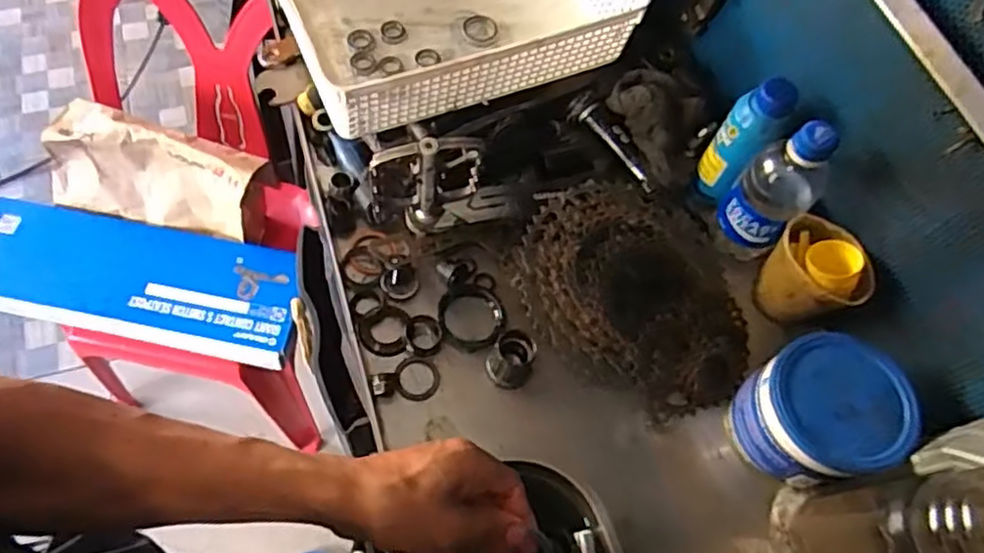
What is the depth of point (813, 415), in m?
0.506
